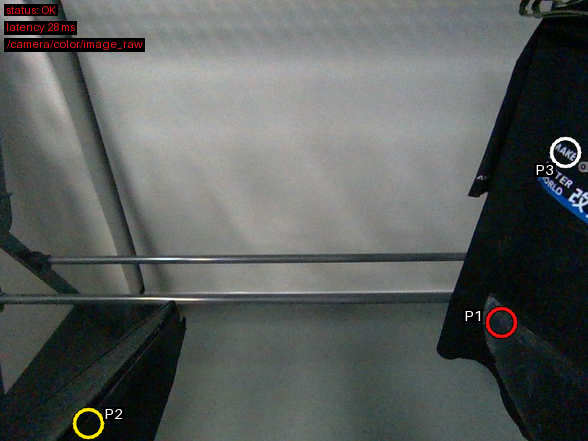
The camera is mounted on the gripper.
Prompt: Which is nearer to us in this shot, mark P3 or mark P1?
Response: mark P1

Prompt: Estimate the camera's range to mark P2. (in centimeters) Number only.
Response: 6.2

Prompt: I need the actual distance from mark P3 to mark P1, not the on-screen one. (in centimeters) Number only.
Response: 62.5

